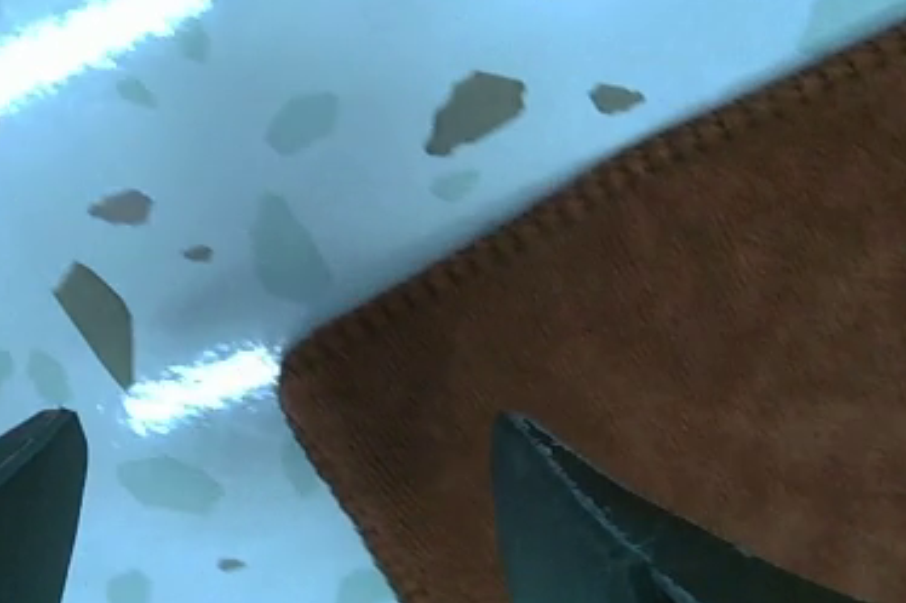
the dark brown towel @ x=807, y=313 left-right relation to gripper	right
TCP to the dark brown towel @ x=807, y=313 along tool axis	1.0 inches
